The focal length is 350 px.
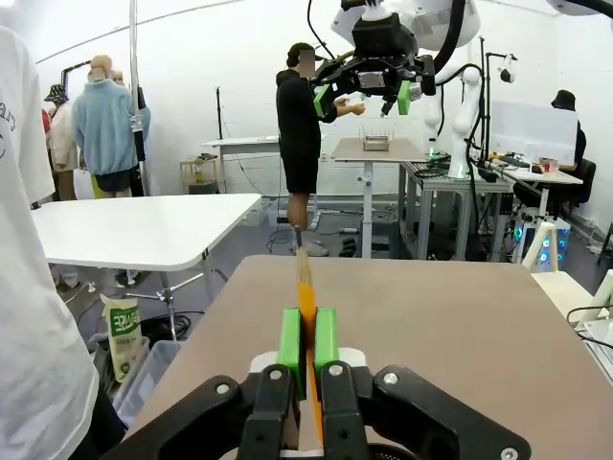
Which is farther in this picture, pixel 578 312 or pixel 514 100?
pixel 514 100

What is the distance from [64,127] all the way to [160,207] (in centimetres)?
233.2

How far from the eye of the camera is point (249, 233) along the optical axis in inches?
137.65

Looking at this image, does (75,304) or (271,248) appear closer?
(75,304)

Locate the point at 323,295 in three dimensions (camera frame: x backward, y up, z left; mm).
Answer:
(-581, -99, -26)

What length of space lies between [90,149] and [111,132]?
208 mm

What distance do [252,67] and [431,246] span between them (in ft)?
9.17

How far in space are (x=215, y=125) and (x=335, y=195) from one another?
1.69 meters

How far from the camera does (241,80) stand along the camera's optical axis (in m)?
3.70

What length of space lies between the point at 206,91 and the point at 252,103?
0.61 meters

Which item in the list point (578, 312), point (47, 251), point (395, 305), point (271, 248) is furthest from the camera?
point (271, 248)

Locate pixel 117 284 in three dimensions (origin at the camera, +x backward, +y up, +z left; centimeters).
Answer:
(-242.6, -37.1, 149.1)

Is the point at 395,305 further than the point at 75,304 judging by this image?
No

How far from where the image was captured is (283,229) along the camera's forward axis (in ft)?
11.61

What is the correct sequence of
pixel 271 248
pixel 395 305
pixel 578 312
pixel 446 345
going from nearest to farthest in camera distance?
pixel 446 345, pixel 395 305, pixel 578 312, pixel 271 248

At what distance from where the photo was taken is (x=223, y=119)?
3.90 meters

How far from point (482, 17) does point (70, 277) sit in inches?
193.53

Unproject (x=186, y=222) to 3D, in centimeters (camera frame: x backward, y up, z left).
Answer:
(-95.8, 4.0, 34.9)

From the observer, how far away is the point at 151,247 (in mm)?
797

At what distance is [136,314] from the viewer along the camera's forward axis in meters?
1.47

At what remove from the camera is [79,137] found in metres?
2.03

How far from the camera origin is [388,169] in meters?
3.92

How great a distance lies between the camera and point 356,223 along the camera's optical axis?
11.695ft
